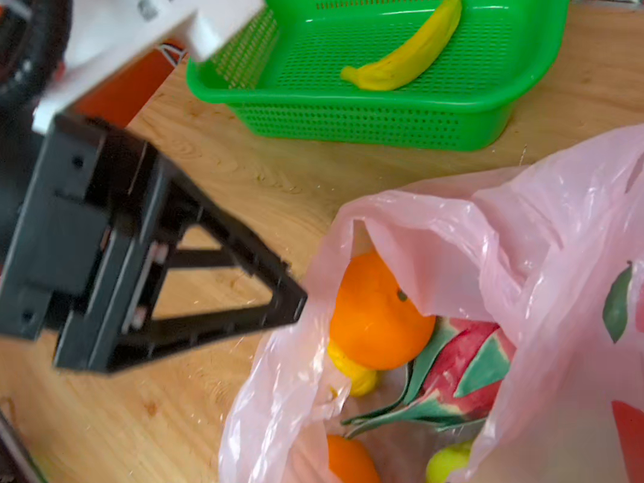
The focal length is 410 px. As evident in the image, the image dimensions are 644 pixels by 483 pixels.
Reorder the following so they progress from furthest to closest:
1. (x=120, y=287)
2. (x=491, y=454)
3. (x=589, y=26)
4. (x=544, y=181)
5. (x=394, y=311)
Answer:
(x=589, y=26) > (x=394, y=311) > (x=544, y=181) > (x=491, y=454) > (x=120, y=287)

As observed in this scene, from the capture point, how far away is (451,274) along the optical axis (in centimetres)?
24.8

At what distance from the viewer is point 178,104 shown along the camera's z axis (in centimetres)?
62.0

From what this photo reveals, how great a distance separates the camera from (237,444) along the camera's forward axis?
20.9 centimetres

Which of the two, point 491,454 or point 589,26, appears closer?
point 491,454

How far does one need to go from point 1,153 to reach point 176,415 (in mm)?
311

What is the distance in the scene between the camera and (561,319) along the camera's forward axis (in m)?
0.171

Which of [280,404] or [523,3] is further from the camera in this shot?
[523,3]

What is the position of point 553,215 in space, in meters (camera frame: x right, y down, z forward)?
(0.110, -0.011, 0.197)

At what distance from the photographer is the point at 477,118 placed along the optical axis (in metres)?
0.366

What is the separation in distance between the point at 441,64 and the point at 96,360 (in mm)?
474

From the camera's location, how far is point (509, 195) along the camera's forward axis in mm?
221

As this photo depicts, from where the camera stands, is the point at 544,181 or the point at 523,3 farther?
the point at 523,3

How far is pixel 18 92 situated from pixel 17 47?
0.043 feet

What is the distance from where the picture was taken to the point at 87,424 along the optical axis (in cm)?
40.0

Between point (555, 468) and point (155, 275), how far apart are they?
179 millimetres

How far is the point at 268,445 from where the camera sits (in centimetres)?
19.9

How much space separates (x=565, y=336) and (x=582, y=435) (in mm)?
43

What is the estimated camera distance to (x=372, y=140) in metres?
0.449

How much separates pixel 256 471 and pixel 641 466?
6.98 inches

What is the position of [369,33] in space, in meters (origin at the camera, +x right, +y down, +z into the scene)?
(0.060, -0.249, 0.549)

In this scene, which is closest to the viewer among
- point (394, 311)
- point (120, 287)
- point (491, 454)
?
point (120, 287)

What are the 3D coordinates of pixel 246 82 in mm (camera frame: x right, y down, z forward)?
(-100, -191, 543)
